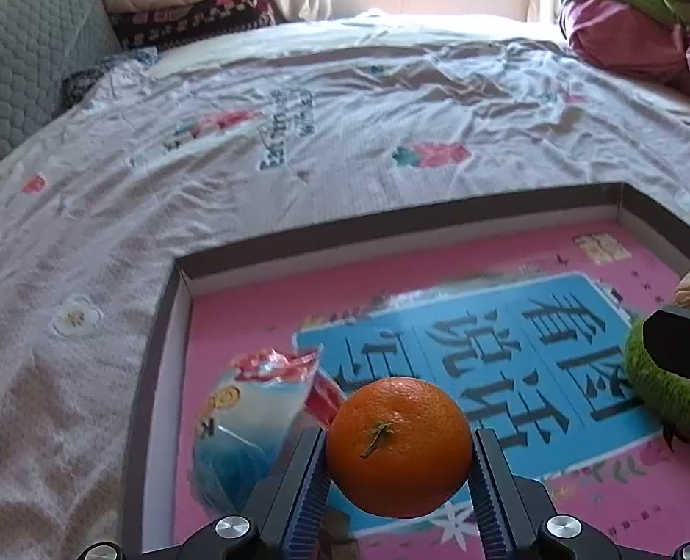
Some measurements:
**Question:** What's the depth of the surface at (683, 492) in this frame in cm? Digits only.
**Answer:** 12.2

**Question:** I'd like the distance from the camera to the surface at (17, 229). Report lengths in cm. Digits only.
**Answer:** 37.2

**Question:** How much is the distance from the surface at (17, 229) to the surface at (375, 277) in cm? Digits only.
**Answer:** 37.6

**Question:** quick q: the surface at (308, 36) farther from cam than the surface at (677, 75)?
**Answer:** yes

